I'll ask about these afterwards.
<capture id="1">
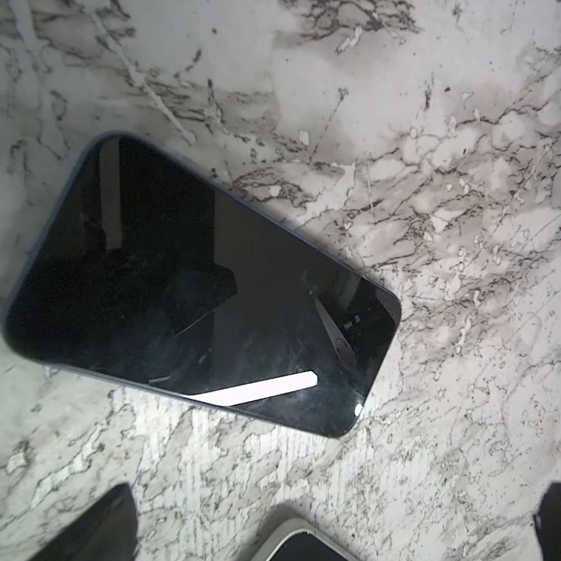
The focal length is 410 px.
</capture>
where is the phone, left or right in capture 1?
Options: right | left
left
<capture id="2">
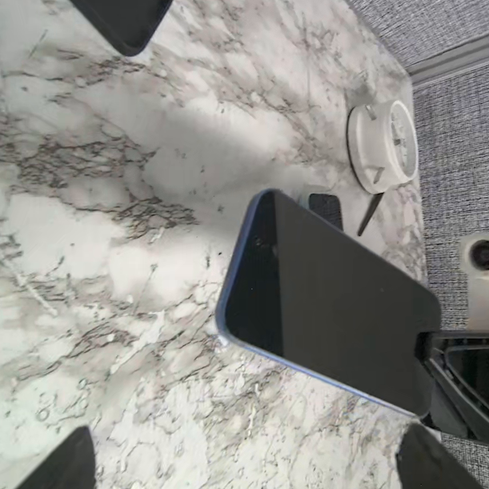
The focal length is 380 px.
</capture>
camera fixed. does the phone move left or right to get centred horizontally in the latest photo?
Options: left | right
left
